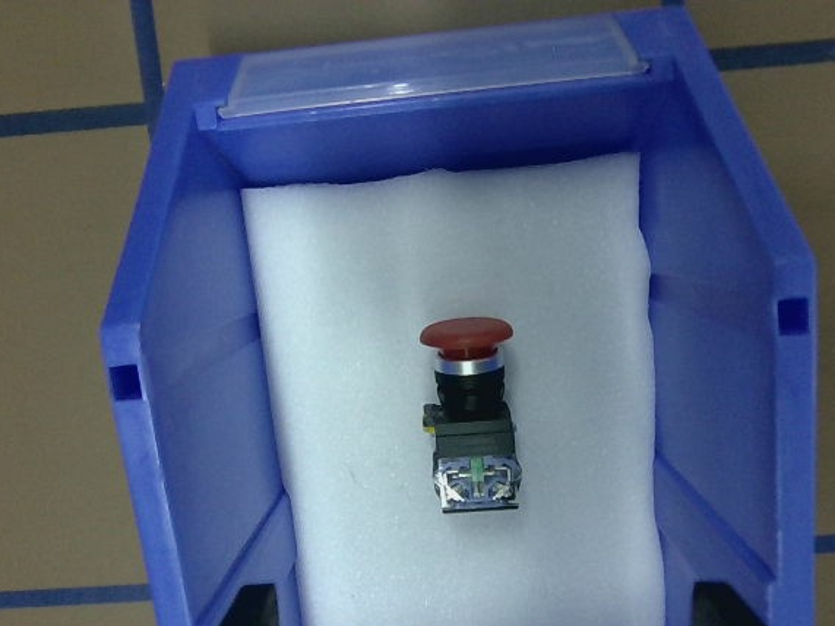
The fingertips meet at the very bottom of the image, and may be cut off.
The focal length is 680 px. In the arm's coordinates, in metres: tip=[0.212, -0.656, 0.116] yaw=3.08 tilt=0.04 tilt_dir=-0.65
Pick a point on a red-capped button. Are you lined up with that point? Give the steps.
Red-capped button: at (468, 337)
Spot straight below the gripper: (479, 467)
Offset right in the picture ~ -0.003 m
Offset up in the picture ~ 0.054 m
Picture right, in the arm's axes = (cos(yaw), sin(yaw)) = (cos(3.08), sin(3.08)) = (-0.998, 0.062)
Picture up, in the arm's axes = (-sin(yaw), cos(yaw)) = (-0.062, -0.998)
Move = offset right * picture right + offset up * picture up = -0.003 * (-0.998, 0.062) + 0.054 * (-0.062, -0.998) = (0.000, -0.054) m
New position = tip + move = (0.212, -0.656) + (0.000, -0.054) = (0.212, -0.710) m
Length of the move = sqrt(0.000**2 + (-0.054)**2) = 0.054 m
Lined up (within 0.02 m)? 0.054 >= 0.02, so no
